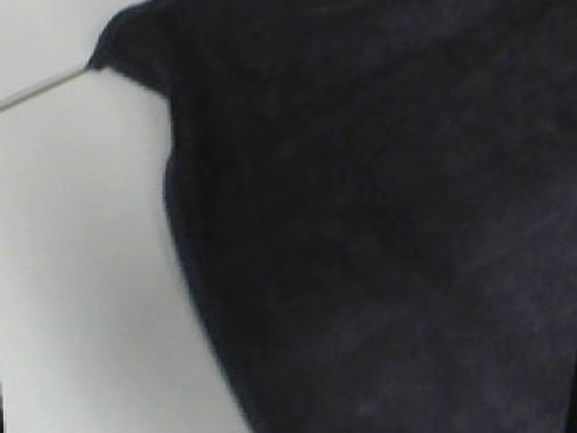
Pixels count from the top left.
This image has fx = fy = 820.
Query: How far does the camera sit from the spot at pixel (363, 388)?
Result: It's roughly 318 millimeters from the lens.
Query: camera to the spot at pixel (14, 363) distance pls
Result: 314 millimeters, roughly.
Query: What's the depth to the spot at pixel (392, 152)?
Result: 335 millimeters or so.
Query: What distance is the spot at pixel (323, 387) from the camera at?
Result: Roughly 317 millimeters from the viewpoint.
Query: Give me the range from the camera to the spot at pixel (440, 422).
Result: That's 318 millimeters.
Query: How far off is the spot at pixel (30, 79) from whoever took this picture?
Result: I'd say 333 millimeters.
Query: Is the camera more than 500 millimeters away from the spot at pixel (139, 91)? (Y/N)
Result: N
